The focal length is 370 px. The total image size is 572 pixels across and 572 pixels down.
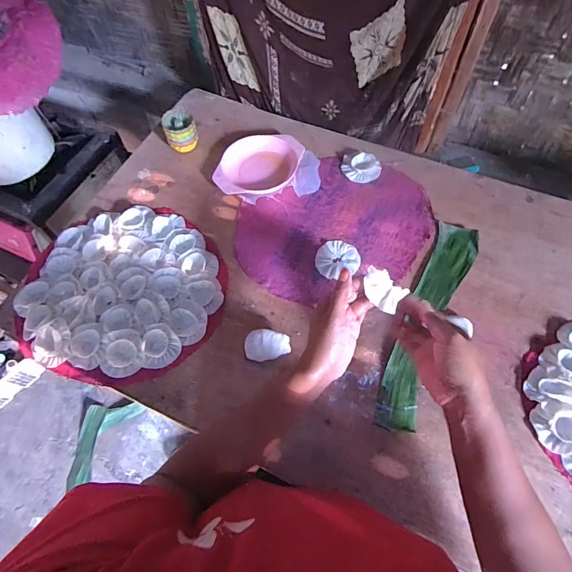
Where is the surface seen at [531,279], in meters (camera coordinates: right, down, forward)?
(0.411, -0.011, 0.630)

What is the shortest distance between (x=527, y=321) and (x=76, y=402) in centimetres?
159.3

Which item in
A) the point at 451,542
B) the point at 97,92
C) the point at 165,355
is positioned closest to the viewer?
the point at 451,542

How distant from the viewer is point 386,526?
35.5 centimetres

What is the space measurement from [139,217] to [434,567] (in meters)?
0.657

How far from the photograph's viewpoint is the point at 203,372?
0.585 meters

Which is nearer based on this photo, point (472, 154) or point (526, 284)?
point (526, 284)

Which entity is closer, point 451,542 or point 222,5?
point 451,542

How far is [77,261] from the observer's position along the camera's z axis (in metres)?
0.650

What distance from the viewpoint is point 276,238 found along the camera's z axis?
68.9cm

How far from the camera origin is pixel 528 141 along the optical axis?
81.3 cm

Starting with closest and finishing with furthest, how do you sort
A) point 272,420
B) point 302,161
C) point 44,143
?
point 272,420 < point 302,161 < point 44,143

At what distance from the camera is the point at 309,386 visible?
422 millimetres

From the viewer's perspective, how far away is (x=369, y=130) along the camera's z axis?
77.2 cm

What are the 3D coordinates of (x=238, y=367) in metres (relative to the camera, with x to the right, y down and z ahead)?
(-0.075, 0.128, 0.585)

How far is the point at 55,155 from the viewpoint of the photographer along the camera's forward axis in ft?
3.022

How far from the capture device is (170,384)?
0.576 meters

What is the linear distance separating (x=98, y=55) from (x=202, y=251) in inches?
36.44

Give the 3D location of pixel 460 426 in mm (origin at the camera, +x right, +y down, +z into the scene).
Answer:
(189, 153, 408)

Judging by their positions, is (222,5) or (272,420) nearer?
(272,420)

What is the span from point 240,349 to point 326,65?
1.851 ft

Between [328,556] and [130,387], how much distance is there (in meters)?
0.391

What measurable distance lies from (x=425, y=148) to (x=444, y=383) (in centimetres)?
60.3
